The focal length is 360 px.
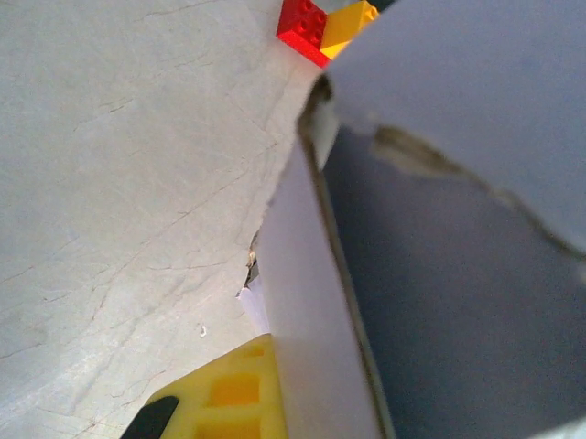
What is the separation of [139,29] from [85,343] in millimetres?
195

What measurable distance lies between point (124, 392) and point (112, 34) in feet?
0.745

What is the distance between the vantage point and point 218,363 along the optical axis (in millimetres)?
75

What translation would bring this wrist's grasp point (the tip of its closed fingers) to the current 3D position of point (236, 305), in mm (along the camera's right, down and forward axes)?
(-42, 34, 200)

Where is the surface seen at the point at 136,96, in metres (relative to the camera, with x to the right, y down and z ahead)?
(-0.094, -0.077, 0.222)

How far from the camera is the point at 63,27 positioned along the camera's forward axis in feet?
0.631

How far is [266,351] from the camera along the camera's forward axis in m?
0.080

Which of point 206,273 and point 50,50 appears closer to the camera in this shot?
point 50,50

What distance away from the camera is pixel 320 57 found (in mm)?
306

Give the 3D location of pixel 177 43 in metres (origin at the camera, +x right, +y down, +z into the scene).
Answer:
(-0.073, -0.117, 0.234)

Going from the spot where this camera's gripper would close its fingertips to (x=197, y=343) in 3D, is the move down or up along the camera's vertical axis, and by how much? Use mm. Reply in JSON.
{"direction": "down", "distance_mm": 58}

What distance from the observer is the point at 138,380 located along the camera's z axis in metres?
0.244

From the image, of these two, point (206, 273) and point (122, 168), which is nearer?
point (122, 168)

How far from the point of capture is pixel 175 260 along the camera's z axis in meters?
0.252

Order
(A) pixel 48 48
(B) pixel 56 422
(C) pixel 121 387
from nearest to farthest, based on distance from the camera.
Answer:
(A) pixel 48 48
(B) pixel 56 422
(C) pixel 121 387

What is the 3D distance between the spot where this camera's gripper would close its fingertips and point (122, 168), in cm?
17.8

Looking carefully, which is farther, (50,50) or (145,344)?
(145,344)

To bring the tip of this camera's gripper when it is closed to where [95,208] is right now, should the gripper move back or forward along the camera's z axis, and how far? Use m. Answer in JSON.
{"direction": "forward", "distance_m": 0.121}

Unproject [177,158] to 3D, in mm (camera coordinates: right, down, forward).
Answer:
(-75, -42, 245)

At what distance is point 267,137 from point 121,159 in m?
0.117

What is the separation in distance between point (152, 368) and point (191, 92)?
0.635 feet

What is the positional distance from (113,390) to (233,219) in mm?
142

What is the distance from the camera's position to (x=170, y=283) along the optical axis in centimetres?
25.2

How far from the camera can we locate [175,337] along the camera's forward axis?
26.0 centimetres

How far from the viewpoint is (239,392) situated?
0.071 m

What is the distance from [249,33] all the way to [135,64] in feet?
0.309

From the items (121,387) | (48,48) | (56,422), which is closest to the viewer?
(48,48)
